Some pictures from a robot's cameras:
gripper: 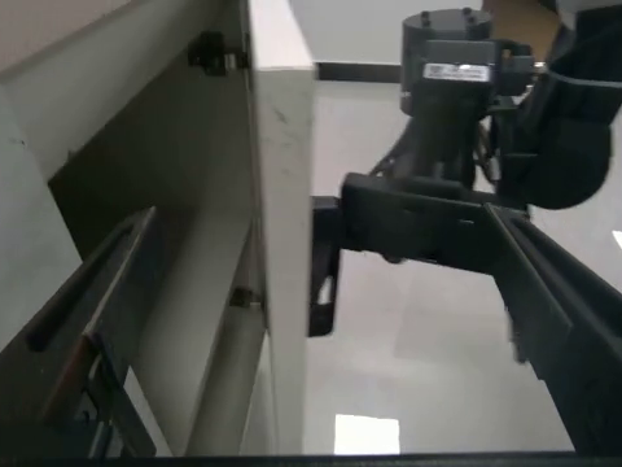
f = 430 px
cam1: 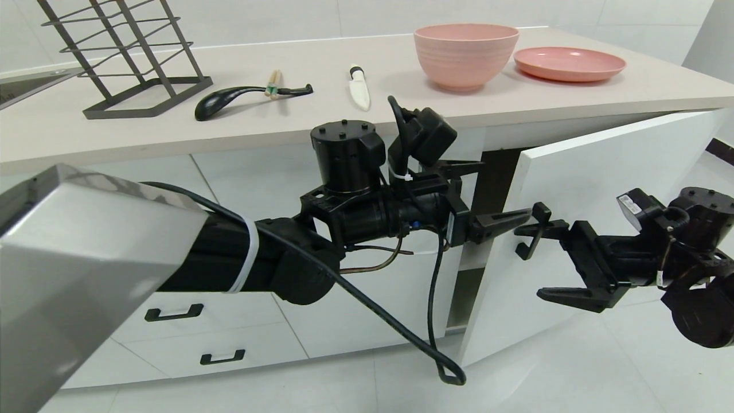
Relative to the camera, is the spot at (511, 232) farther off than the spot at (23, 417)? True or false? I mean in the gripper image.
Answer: True.
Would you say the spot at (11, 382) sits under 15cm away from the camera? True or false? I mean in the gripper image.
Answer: True.
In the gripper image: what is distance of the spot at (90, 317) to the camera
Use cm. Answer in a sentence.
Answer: That's 8.3cm.
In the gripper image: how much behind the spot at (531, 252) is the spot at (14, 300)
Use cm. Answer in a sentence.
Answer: Depth difference is 4.2cm.
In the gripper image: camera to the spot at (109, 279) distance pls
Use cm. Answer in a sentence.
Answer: Its depth is about 9.4cm.
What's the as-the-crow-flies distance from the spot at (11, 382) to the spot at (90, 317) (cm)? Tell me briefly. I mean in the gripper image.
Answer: Just about 1.8cm.
